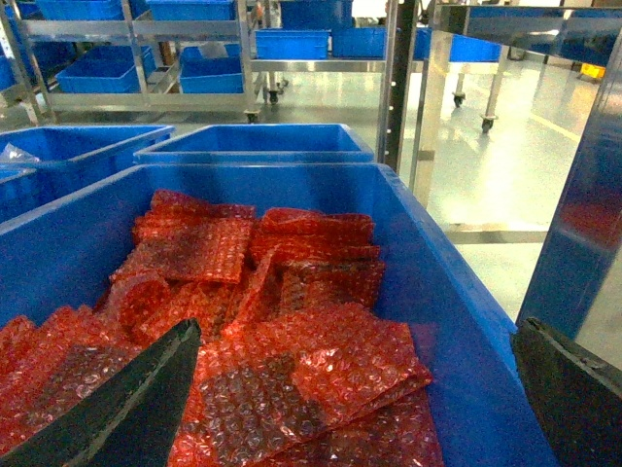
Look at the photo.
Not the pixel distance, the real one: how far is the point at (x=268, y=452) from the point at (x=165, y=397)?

15.0 cm

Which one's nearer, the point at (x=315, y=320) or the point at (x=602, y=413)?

The point at (x=602, y=413)

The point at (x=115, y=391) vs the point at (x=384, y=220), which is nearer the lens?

The point at (x=115, y=391)

